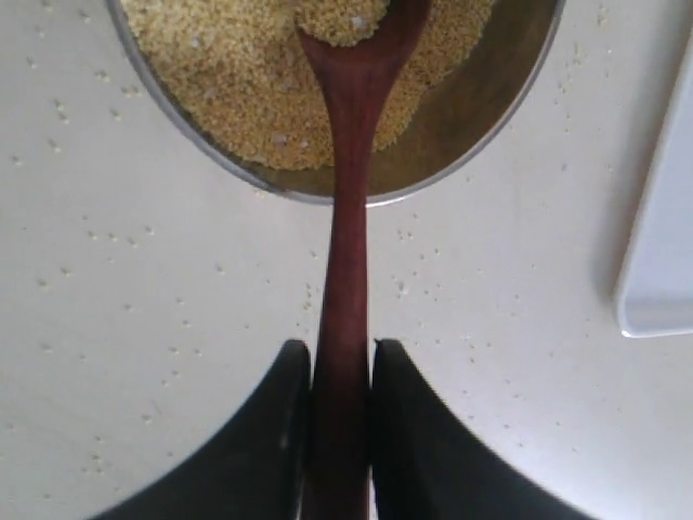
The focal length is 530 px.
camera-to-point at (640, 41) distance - 287 mm
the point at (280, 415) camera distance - 84 mm
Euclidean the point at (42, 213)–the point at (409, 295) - 165 mm
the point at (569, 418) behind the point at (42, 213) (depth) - 177 mm
